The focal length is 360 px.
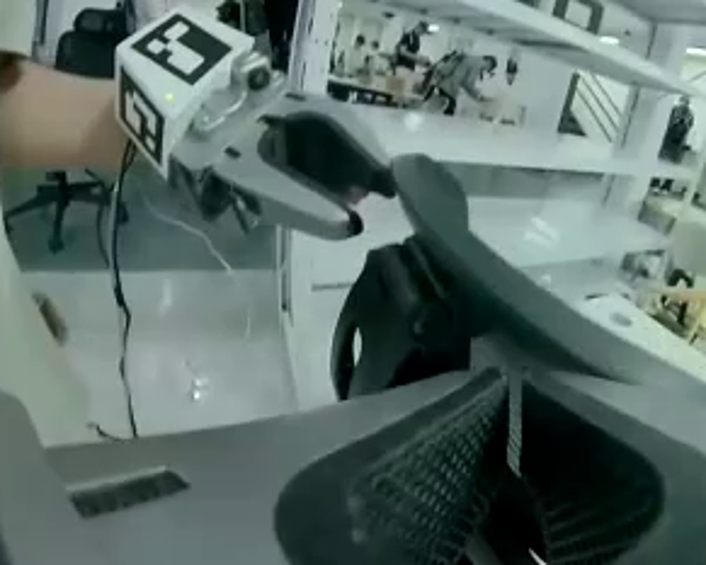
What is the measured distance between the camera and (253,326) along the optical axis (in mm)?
1775

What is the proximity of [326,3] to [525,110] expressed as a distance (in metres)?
4.15

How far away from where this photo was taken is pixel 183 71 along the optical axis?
0.711 ft

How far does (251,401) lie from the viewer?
4.836 feet

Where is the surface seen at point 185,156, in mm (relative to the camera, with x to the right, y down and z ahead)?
(-107, -71, 231)

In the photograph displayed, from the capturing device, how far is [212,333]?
1730mm

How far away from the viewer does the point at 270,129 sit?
0.824 ft

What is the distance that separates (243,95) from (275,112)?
0.02m

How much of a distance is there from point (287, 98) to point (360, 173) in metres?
0.08

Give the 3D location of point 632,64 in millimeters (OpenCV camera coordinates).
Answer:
(942, -772, 880)

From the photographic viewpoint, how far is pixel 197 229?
1.89 m

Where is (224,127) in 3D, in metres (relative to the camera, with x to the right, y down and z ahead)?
(-0.089, -0.095, 0.241)

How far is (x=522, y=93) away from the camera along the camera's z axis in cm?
384.8

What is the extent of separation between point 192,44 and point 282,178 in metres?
0.11

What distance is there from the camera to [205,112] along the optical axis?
235 millimetres

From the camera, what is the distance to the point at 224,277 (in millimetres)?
1740
